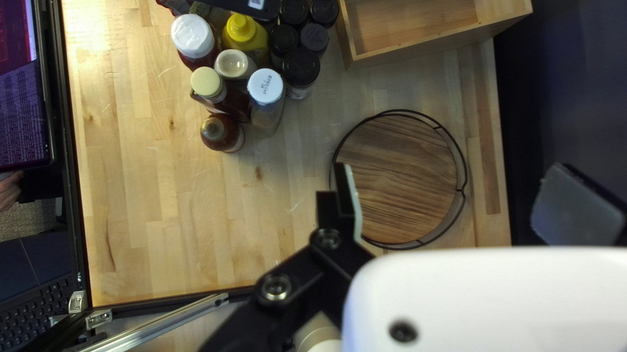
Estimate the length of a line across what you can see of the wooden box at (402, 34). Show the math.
True size ≈ 27.3 cm
Edges: (338, 34), (495, 34)
Size in the image = 495 - 338 = 157 px
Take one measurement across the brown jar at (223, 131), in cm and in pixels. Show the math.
True size ≈ 5.0 cm
Edges: (212, 149), (232, 120)
Size in the image = √((232 - 212)² + (149 - 120)²) = 35 px
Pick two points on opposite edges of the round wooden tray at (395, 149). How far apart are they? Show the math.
True size ≈ 24.4 cm
Edges: (382, 115), (429, 241)
Size in the image = √((429 - 382)² + (241 - 115)²) = 134 px
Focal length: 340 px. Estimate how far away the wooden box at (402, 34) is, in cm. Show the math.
Depth = focal length × true size / size in the image = 340 × 27.3 / 157 = 59.1 cm
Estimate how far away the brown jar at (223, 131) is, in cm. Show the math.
Depth = focal length × true size / size in the image = 340 × 5.0 / 35 = 48.6 cm
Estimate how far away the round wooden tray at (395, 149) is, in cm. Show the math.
Depth = focal length × true size / size in the image = 340 × 24.4 / 134 = 61.9 cm
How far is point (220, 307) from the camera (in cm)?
57.8
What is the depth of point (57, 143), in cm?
57.7
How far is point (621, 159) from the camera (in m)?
0.600
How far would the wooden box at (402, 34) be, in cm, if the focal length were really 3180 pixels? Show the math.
Depth = focal length × true size / size in the image = 3180 × 27.3 / 157 = 553.0 cm
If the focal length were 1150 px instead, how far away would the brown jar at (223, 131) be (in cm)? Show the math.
Depth = focal length × true size / size in the image = 1150 × 5.0 / 35 = 164.3 cm
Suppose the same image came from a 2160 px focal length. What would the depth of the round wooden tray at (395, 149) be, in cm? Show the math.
Depth = focal length × true size / size in the image = 2160 × 24.4 / 134 = 393.3 cm
